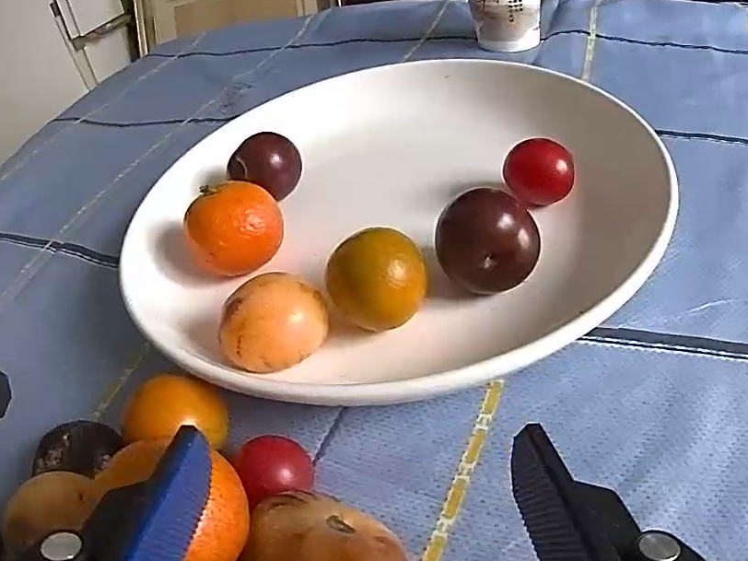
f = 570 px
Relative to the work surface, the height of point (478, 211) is 0.044 m.
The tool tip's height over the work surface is 0.056 m.
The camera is 0.168 m above the work surface.
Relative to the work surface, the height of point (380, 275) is 0.039 m.
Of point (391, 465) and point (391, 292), point (391, 465) is lower.
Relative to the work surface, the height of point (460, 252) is 0.034 m.
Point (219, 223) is 0.041 m above the work surface.
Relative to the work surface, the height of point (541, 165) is 0.030 m.
